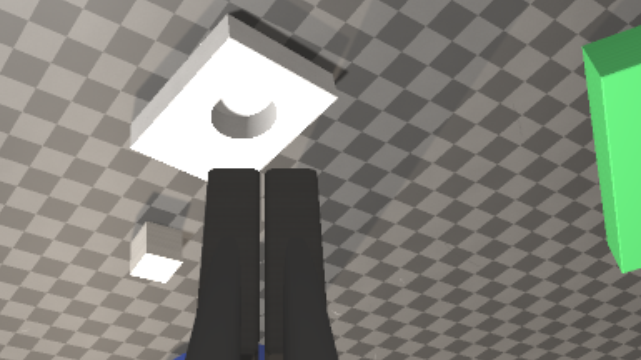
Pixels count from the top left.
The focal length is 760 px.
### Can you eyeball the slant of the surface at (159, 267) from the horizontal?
about 0 degrees

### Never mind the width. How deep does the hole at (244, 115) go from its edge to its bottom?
about 1.4 centimetres

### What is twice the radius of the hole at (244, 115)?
about 2.7 centimetres

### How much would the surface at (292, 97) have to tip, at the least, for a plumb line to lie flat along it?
about 90 degrees

